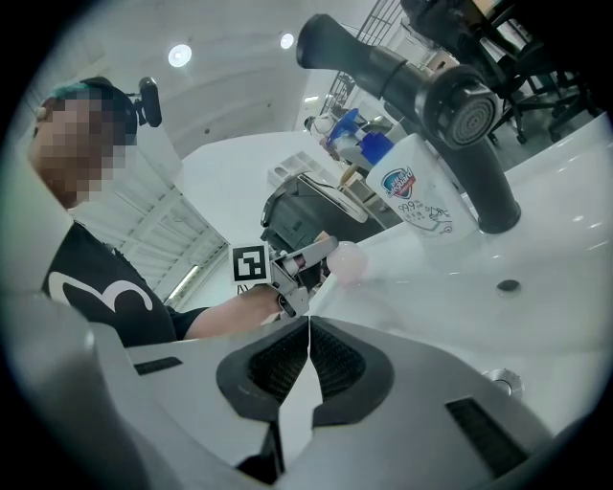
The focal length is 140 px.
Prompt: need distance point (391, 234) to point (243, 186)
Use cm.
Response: My estimate is 265.2 centimetres.

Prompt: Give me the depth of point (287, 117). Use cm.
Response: Its depth is about 550.4 centimetres.

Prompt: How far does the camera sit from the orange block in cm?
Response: The camera can't see the orange block from here.

